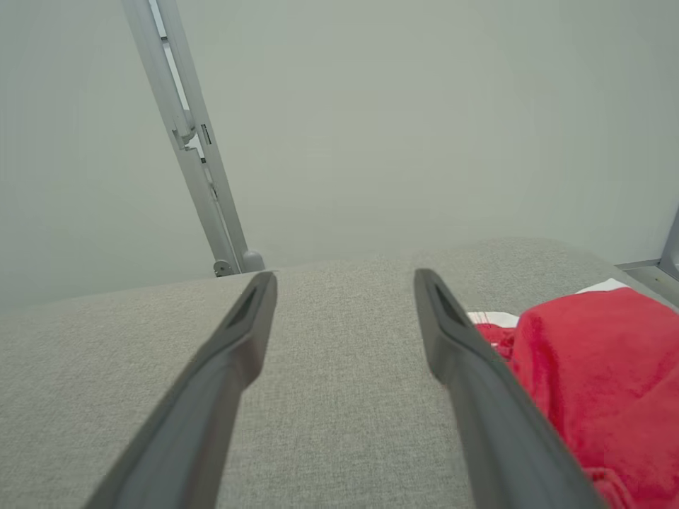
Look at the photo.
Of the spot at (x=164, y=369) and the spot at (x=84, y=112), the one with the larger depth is the spot at (x=84, y=112).
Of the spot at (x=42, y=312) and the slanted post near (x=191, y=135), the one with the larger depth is the slanted post near (x=191, y=135).
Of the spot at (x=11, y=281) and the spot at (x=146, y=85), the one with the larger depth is the spot at (x=11, y=281).
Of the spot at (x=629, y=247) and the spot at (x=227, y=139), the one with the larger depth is the spot at (x=629, y=247).
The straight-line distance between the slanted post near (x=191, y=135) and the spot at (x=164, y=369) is 47.6 centimetres.
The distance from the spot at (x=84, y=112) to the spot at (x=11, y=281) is 42.9 centimetres.
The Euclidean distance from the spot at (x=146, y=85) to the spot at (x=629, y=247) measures 103.2 centimetres.
